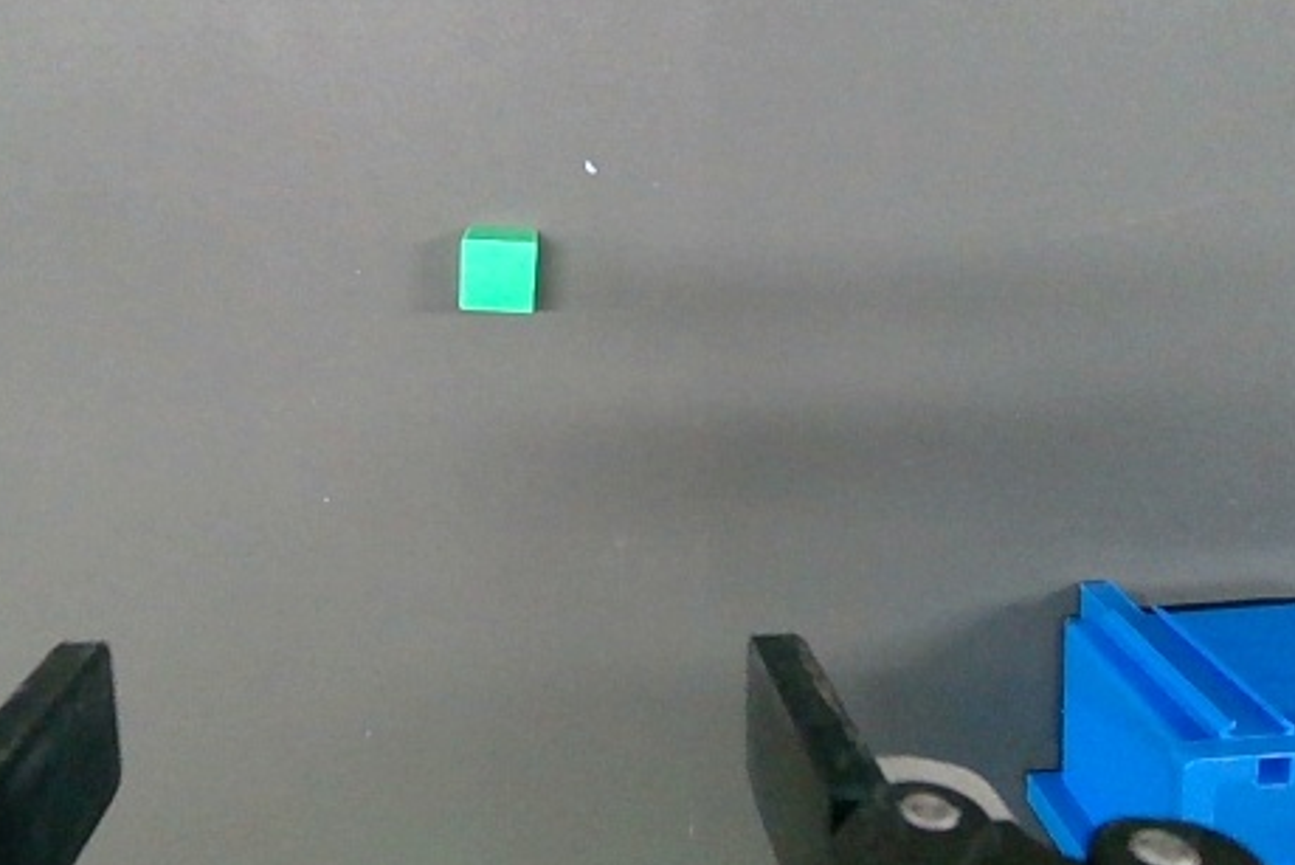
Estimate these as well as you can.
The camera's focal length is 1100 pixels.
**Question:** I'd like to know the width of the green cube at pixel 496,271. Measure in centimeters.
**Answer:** Maybe 4.0 cm.

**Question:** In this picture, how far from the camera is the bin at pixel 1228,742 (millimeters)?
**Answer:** The depth is 451 mm.

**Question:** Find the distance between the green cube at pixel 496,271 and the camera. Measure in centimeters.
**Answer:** Somewhere near 52.4 cm.

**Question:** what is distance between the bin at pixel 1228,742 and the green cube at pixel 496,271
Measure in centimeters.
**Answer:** They're about 37.2 cm apart.

